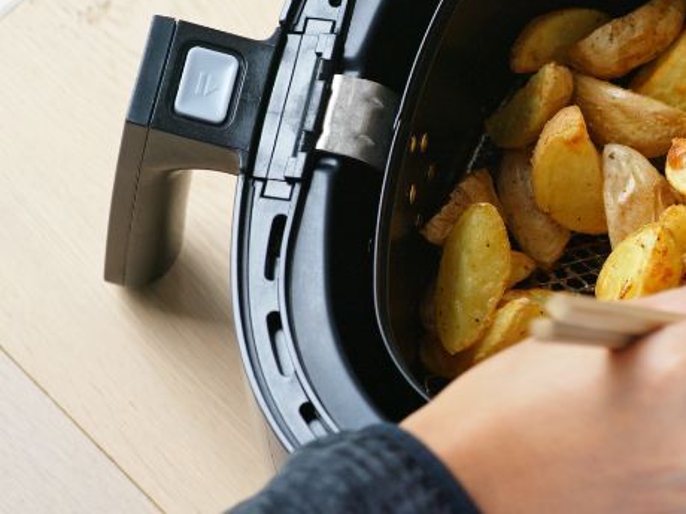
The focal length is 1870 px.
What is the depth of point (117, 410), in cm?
88.8
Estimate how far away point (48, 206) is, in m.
0.93
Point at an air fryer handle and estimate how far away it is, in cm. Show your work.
Position in the image: (181, 139)
Endpoints: (118, 282), (222, 35)
Size in pixels = sqrt((222 - 118)^2 + (282 - 35)^2) = 268 px
Physical size ≈ 10.6 cm
Depth = focal length * physical size / size in pixels = 1870 * 10.6 / 268 = 74.0 cm
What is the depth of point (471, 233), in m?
0.77
